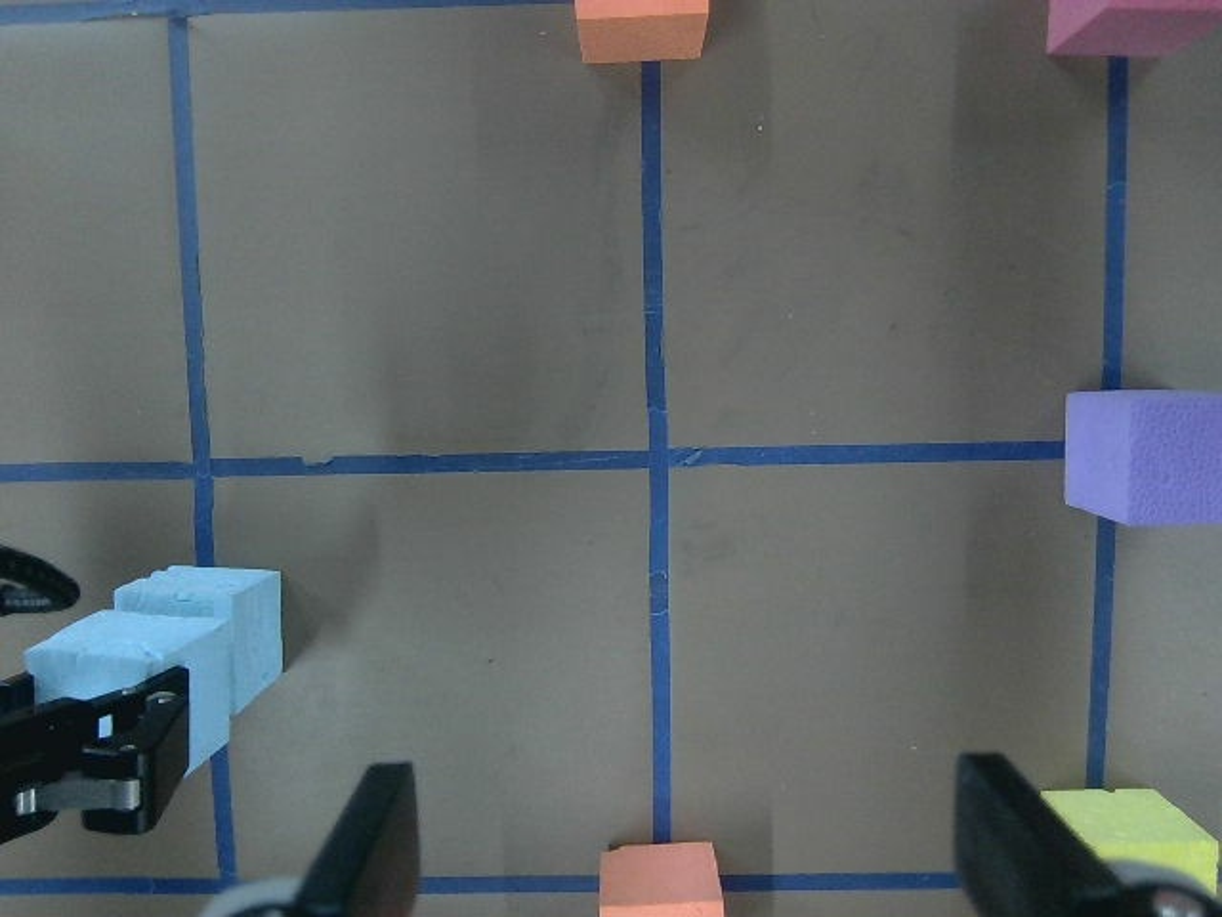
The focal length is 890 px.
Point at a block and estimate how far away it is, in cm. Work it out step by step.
Position in the image: (646, 879)
Opposite edges: (600, 879), (718, 879)
Apparent size = 718 - 600 = 118 px
Real size ≈ 6.1 cm
Distance = focal length × real size / apparent size = 890 × 6.1 / 118 = 46.0 cm
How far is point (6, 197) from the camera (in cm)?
46.6
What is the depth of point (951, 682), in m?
0.48
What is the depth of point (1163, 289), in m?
0.46
